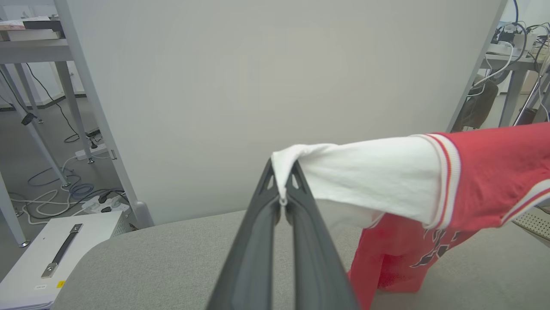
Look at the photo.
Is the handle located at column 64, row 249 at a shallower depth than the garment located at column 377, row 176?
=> No.
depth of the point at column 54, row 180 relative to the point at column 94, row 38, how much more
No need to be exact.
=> 72 cm.
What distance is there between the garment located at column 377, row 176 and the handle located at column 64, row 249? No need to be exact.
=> 96 cm.
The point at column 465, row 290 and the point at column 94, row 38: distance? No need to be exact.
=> 97 cm.
